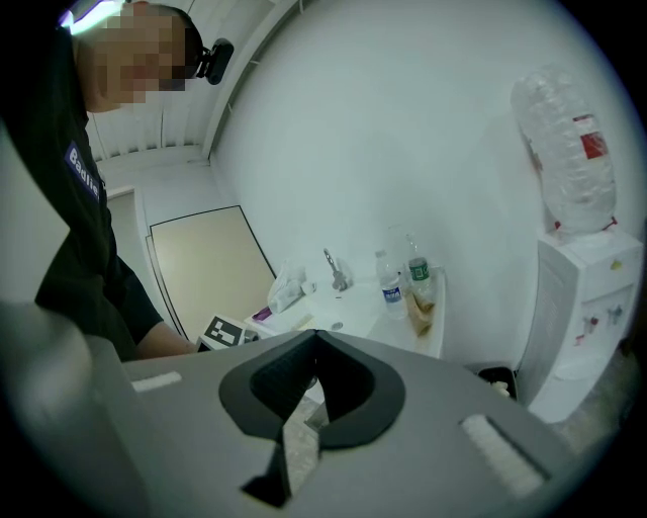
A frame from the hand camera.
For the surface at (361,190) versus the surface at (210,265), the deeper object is the surface at (210,265).
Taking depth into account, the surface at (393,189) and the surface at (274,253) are 1077 millimeters apart.
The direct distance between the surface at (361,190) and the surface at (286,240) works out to 690 millimeters.
